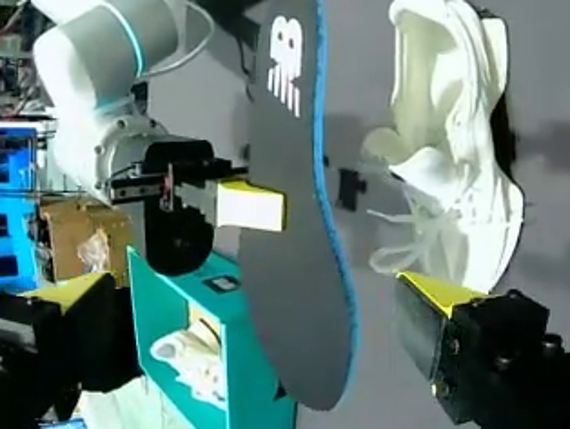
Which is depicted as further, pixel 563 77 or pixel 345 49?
pixel 345 49

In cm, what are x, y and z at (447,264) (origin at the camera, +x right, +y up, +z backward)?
(14.6, -5.0, -32.6)

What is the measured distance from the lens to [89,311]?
9.3 cm

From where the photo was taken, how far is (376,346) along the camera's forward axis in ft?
1.57

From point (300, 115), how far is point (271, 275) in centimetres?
9.8

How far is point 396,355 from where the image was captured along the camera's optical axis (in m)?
0.46

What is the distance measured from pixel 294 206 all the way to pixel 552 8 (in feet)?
1.00

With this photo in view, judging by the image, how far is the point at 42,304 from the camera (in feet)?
0.25

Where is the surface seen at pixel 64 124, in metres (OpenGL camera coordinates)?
(-0.253, 0.093, -0.380)

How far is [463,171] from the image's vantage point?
0.26 meters

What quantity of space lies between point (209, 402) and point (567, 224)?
0.66m

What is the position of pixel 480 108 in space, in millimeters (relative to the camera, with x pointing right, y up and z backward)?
(152, 76, -262)

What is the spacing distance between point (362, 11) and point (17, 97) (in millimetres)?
2196

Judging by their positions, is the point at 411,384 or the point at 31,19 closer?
the point at 411,384

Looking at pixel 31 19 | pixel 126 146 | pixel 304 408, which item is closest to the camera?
pixel 126 146

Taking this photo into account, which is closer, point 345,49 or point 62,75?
point 62,75

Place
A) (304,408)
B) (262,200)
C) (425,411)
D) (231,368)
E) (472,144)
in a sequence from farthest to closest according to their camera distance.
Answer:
(304,408)
(231,368)
(425,411)
(472,144)
(262,200)

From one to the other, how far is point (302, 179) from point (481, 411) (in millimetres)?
152

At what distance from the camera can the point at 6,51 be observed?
1587mm

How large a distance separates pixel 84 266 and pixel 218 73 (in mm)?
2757

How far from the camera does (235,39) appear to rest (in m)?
0.63

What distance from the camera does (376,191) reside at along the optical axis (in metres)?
0.45

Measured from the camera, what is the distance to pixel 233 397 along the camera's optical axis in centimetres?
51.4
